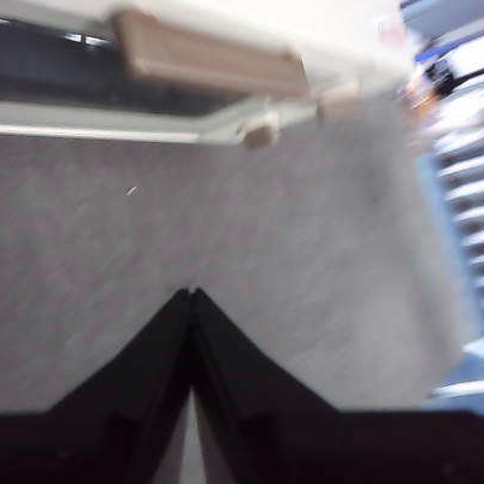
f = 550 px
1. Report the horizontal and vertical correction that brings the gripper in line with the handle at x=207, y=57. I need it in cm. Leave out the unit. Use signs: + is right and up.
[+0.7, +4.4]
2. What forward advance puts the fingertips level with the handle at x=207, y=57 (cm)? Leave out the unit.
15.0
